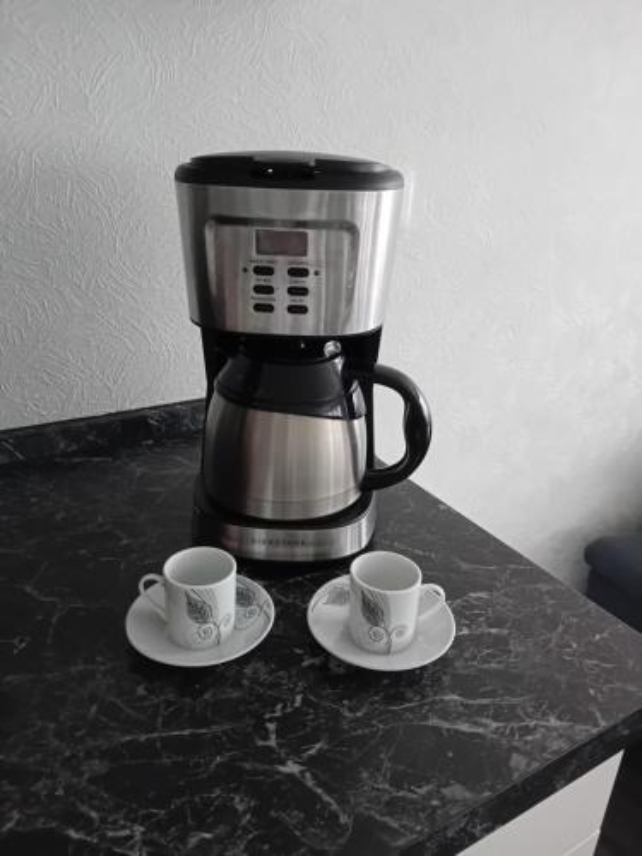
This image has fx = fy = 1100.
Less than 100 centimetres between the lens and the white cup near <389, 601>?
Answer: yep
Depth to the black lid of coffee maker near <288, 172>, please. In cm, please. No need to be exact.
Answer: It's about 86 centimetres away.
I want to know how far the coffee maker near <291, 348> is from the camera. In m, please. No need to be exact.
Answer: 0.96 metres from the camera.
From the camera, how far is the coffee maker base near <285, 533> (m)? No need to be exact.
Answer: The depth is 0.95 metres.
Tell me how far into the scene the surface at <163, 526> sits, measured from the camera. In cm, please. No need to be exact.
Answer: It's 103 centimetres away.
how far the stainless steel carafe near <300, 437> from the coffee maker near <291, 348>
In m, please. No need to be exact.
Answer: Around 0.08 metres, point to point.
